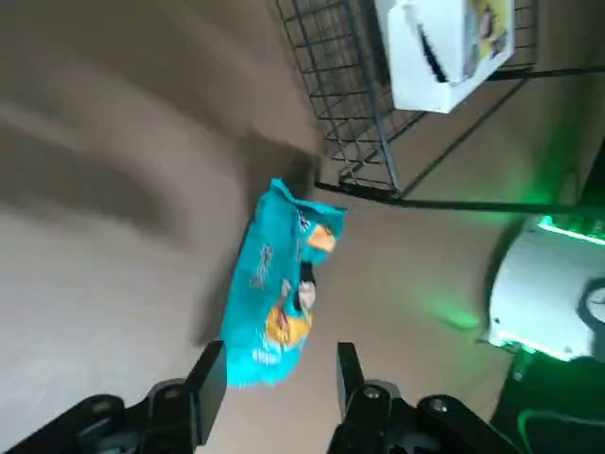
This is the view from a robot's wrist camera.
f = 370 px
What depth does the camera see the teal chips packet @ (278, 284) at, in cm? approx. 19.6 cm
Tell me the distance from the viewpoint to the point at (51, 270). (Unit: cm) approx. 15.6 cm
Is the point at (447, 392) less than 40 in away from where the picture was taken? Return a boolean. true
